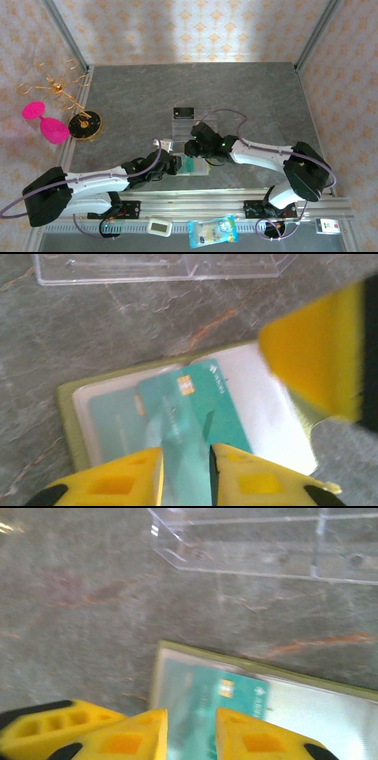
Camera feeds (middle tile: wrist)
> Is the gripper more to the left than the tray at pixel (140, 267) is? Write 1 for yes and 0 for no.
0
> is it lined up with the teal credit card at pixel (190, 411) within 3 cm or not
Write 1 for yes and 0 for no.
1
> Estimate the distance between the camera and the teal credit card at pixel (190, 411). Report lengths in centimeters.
That's 14.9 cm.
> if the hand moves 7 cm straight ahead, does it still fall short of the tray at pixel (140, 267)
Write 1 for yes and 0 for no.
1
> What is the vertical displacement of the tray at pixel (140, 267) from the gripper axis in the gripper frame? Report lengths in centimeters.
About 5.4 cm up.
